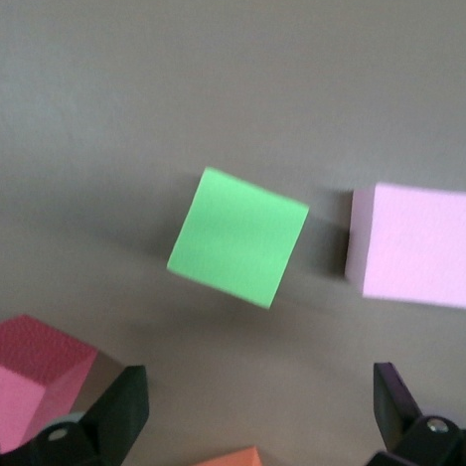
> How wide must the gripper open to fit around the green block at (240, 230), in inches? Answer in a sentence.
From the image, the width of the green block at (240, 230) is estimated at 2.2 in.
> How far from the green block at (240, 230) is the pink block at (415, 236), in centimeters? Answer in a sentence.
Between the pink block at (415, 236) and the green block at (240, 230), the distance is 8.8 cm.
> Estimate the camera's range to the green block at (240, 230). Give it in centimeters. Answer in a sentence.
The green block at (240, 230) sits 19.3 cm from the camera.
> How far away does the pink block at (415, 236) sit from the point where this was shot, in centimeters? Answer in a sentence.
From the lens, the pink block at (415, 236) is about 19.3 cm away.
